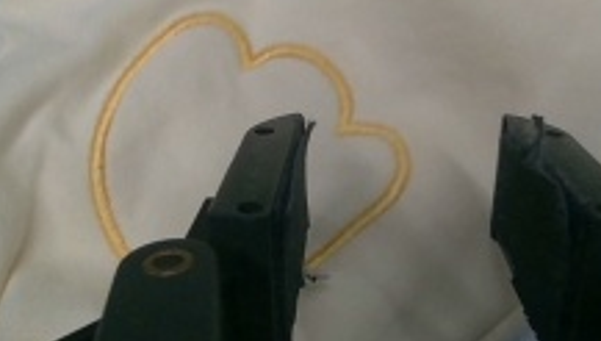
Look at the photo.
point (524, 6) camera distance - 108 mm.
point (84, 284) distance from point (283, 90) - 47 mm.
point (178, 95)–point (4, 137) distance - 32 mm.
point (311, 79) depth - 110 mm.
viewer distance to point (283, 90) - 110 mm.
point (178, 95) camera distance - 112 mm.
point (524, 6) / point (502, 281) distance - 51 mm.
point (4, 137) camera depth - 114 mm.
